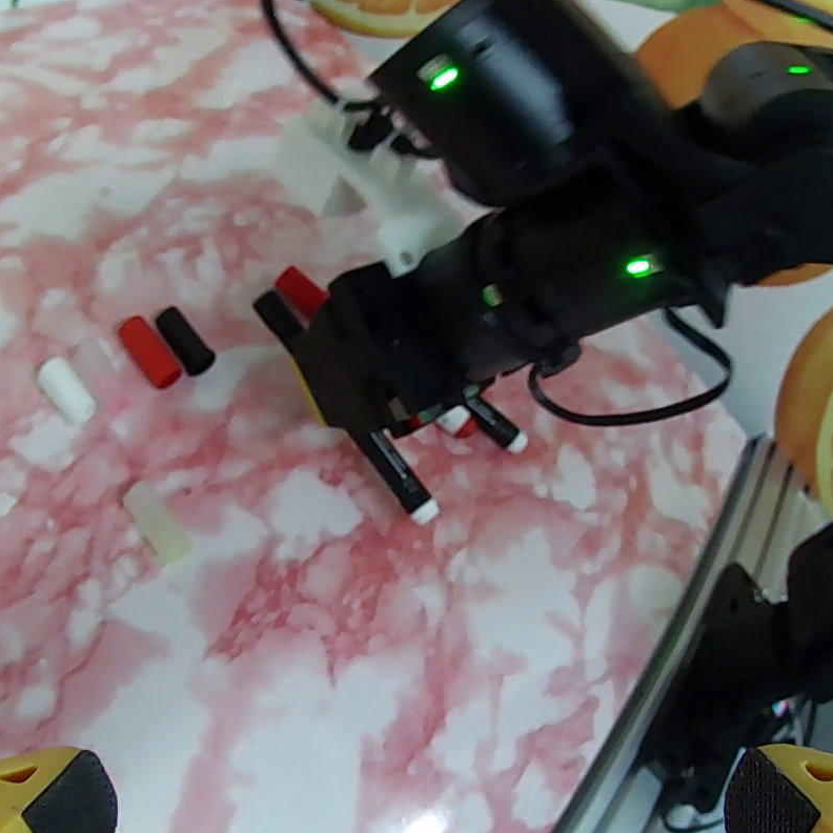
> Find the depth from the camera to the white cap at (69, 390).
29.4 centimeters
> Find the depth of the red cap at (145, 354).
32.7 centimeters
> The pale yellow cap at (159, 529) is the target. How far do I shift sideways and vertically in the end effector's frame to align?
Left: 9.6 centimeters; down: 8.0 centimeters
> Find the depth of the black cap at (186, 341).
34.2 centimeters
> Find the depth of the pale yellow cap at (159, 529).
29.0 centimeters
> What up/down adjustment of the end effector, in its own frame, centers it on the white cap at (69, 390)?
Down: 2.7 centimeters
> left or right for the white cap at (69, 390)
Left
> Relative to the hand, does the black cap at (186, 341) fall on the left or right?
Left
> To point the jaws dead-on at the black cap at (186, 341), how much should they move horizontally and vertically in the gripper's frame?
Left: 9.8 centimeters; down: 2.5 centimeters
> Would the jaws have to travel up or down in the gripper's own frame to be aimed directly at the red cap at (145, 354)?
Down
